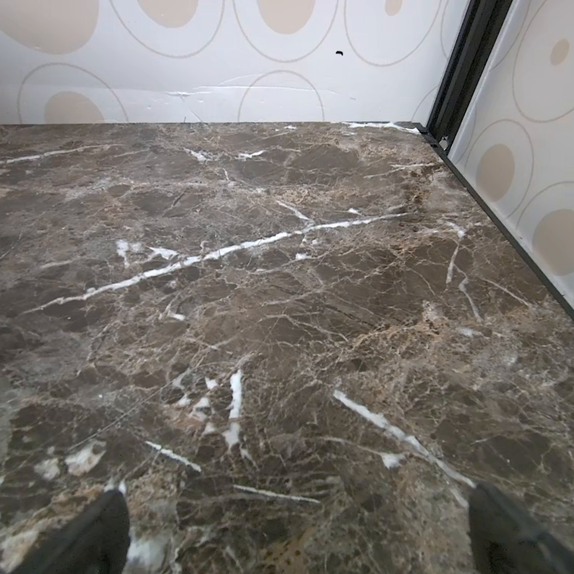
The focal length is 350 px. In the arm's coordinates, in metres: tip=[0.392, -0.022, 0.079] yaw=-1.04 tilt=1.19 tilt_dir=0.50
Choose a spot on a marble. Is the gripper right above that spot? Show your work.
Marble: pixel (287, 269)
Going straight down, the gripper lands at: (286, 551)
Offset right in the image ≈ -0.005 m
Offset up in the image ≈ 0.156 m
Image right, in the arm's axes = (cos(yaw), sin(yaw)) = (cos(-1.04), sin(-1.04)) = (0.506, -0.862)
Image up, in the arm's axes = (-sin(yaw), cos(yaw)) = (0.862, 0.506)
Move = offset right × image right + offset up × image up = -0.005 × (0.506, -0.862) + 0.156 × (0.862, 0.506) = (0.132, 0.083) m
Goal = tip + move = (0.392, -0.022) + (0.132, 0.083) = (0.524, 0.061) m
Distance to move = √(0.132² + 0.083²) = 0.156 m
Lined up (within 0.02 m)? 0.156 ≥ 0.02, so no
